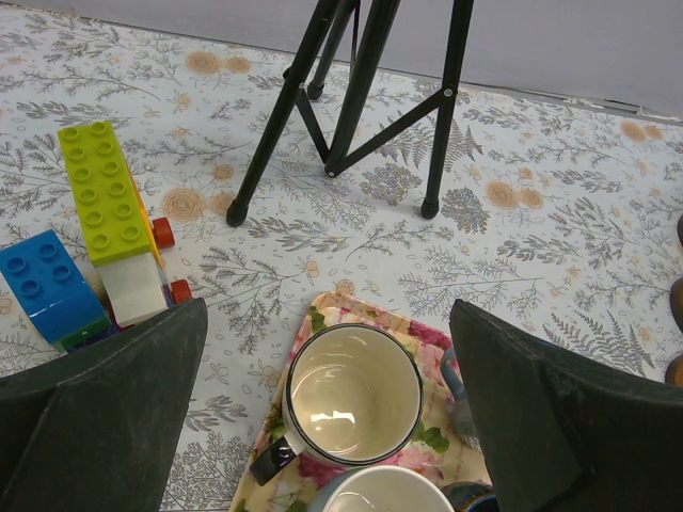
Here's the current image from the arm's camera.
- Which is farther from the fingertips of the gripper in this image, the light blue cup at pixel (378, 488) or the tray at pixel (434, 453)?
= tray
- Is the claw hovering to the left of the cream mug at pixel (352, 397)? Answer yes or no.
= yes
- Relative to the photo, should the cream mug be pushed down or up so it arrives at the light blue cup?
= down
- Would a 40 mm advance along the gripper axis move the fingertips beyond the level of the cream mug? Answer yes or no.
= no
